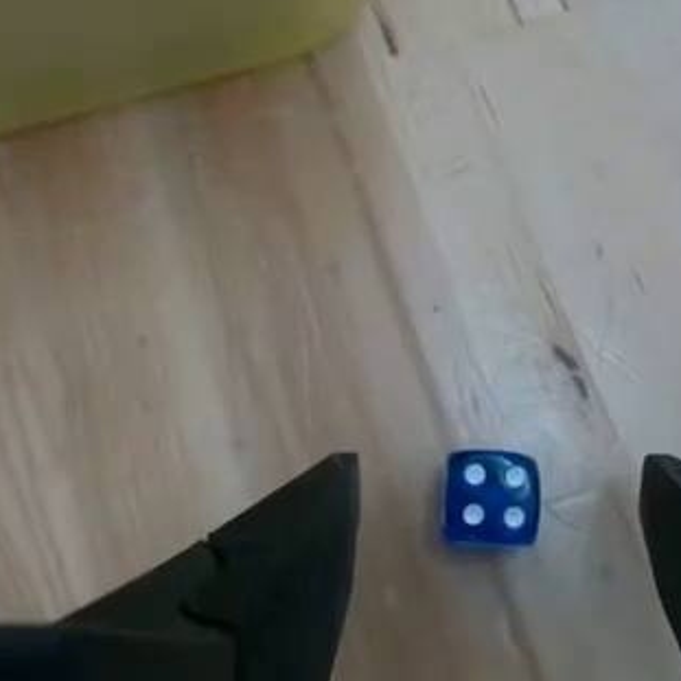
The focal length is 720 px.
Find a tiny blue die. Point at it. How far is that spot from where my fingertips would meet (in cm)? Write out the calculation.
Where the fingertips would meet: pixel (505, 481), depth: about 10.9 cm
Tiny blue die: pixel (493, 476), depth: about 10.6 cm
Forward = object depth - fingertip depth = 10.6 - 10.9 = -0.3 cm
Right of the fingertips: about -0.2 cm
Down from the fingertips: about -0.1 cm
Total distance = sqrt(forward^2 + right^2 + down^2) = sqrt((-0.3)^2 + (-0.2)^2 + (-0.1)^2) = 0.4 cm
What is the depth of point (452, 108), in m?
0.14
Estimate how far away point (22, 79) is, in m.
0.12
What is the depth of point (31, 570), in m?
0.11
